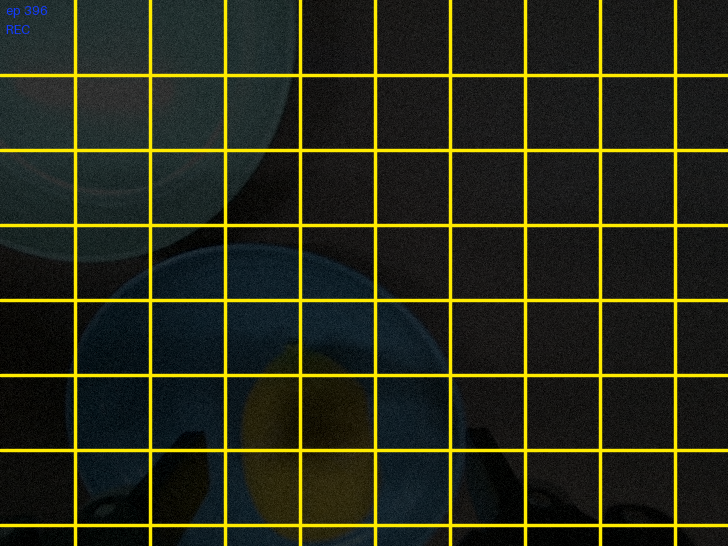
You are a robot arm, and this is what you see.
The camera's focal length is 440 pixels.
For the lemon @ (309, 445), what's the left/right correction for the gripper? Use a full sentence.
To line the gripper up with the lemon @ (309, 445), it needs to move 0.011 meters to the left.
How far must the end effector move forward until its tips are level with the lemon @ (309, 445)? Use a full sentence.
The remaining forward travel before the fingers are even with the lemon @ (309, 445) is 0.007 meters.
